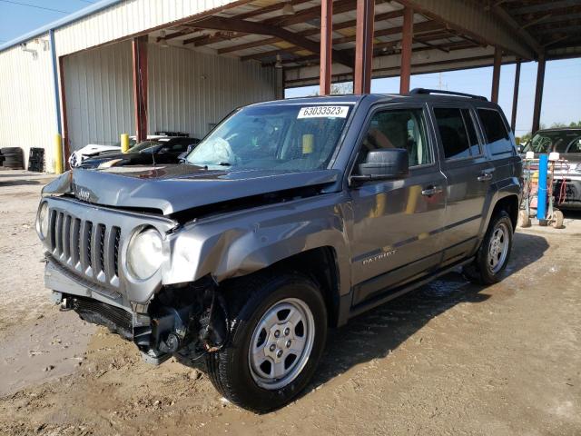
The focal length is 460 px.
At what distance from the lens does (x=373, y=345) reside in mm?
3535

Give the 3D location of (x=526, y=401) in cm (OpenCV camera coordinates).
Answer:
(146, 113, 282)

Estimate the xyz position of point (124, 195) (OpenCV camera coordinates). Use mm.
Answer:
(-901, -121, 2494)

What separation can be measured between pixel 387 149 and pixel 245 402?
1.81m

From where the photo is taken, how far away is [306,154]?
320cm

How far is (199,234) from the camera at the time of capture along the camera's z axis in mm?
2184

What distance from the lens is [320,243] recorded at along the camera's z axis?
8.97 feet

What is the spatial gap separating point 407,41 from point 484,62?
11.0 metres

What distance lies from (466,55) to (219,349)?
2030 centimetres

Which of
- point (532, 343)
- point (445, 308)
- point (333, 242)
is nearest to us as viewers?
point (333, 242)

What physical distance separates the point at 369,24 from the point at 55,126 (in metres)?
14.1

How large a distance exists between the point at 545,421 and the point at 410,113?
2.35 m

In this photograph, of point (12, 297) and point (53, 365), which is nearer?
point (53, 365)

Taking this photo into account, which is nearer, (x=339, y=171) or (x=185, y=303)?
(x=185, y=303)

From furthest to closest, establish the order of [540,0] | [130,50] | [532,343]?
[130,50]
[540,0]
[532,343]

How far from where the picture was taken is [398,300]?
451 cm

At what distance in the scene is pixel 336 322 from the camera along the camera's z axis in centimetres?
307

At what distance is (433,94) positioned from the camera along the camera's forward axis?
165 inches

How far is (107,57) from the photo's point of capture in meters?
19.5

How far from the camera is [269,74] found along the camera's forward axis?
85.4 feet

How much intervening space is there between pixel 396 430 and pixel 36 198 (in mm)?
11408

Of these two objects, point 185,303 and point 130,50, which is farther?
point 130,50

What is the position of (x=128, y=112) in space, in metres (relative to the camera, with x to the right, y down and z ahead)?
(-7.32, -4.78, 20.72)
